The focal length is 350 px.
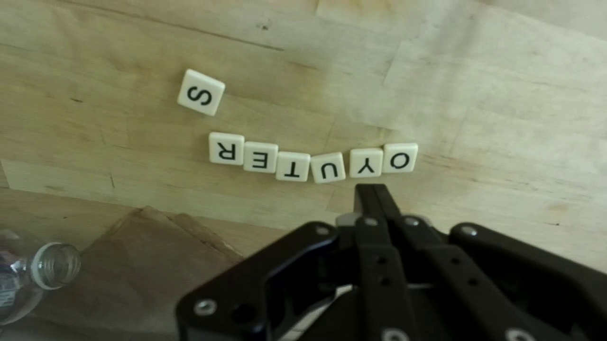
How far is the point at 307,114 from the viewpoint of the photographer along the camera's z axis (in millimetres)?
183

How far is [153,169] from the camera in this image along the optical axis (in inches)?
7.99

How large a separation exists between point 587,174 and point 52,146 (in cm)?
31.4

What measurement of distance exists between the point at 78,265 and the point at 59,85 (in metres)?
0.123

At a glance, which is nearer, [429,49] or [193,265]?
[429,49]

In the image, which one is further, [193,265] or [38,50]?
[193,265]

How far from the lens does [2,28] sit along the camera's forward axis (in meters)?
0.150

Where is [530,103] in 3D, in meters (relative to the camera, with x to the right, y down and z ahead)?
(0.118, -0.036, 0.183)

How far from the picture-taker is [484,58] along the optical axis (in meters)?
0.166

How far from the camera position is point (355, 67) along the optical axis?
0.167 meters

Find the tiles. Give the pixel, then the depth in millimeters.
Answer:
(260,156), 195 millimeters

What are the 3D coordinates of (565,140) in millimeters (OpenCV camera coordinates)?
(147, -18, 199)

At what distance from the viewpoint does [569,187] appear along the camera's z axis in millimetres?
223

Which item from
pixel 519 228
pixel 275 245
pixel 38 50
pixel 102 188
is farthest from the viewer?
pixel 519 228

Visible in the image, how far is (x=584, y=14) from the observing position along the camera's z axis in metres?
0.155

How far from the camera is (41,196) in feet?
0.701

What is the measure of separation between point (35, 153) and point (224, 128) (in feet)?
0.352

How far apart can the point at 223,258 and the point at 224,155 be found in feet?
0.309
